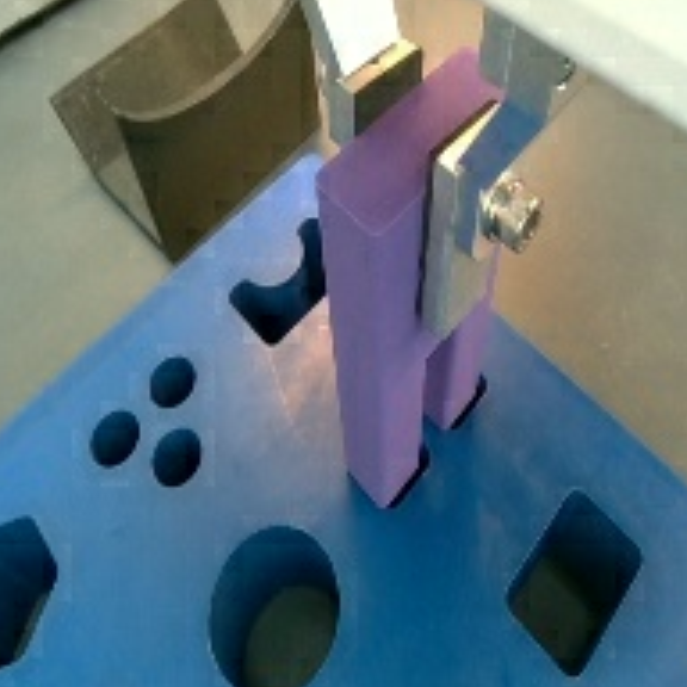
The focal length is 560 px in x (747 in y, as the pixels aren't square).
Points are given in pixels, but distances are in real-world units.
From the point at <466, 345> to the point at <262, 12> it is 32.8 centimetres.
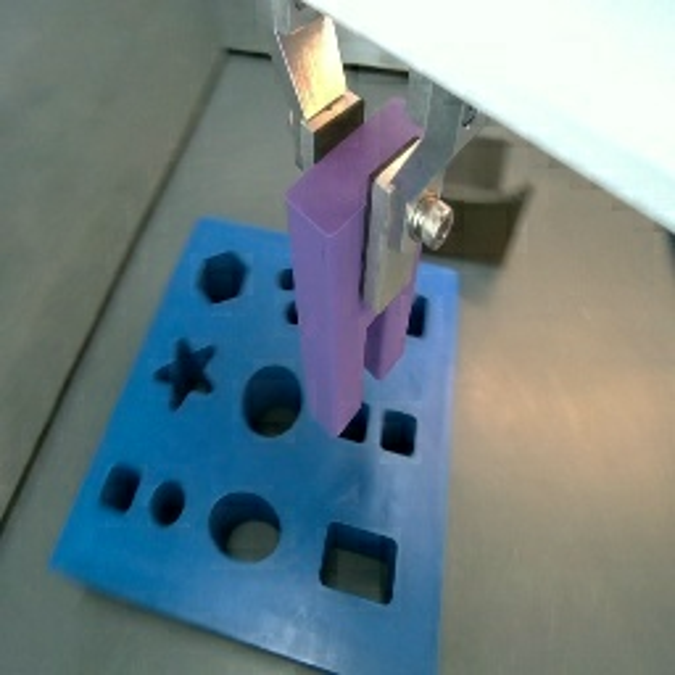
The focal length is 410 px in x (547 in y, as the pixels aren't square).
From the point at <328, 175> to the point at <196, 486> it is 19.2 centimetres.
